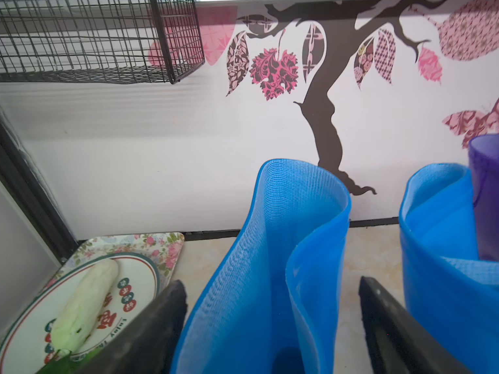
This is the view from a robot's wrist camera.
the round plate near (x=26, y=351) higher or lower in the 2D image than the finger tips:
lower
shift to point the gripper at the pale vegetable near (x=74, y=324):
left 26.2 centimetres / down 21.8 centimetres
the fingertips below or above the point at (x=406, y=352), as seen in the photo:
above
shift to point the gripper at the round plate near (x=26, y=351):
left 32.0 centimetres / down 24.2 centimetres
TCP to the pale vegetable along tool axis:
11.3 centimetres
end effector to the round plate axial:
9.5 centimetres
